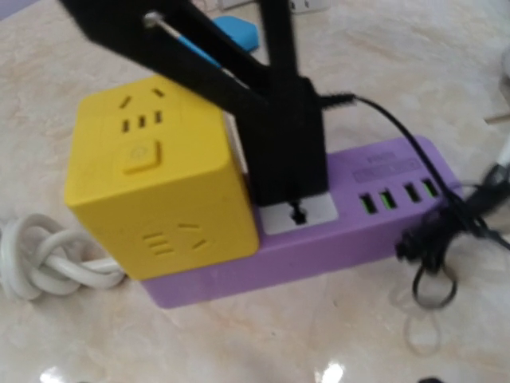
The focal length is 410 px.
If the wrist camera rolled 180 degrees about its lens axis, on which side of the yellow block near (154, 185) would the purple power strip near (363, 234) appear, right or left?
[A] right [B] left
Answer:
B
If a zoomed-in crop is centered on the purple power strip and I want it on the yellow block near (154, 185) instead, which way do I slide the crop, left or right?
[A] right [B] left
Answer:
B
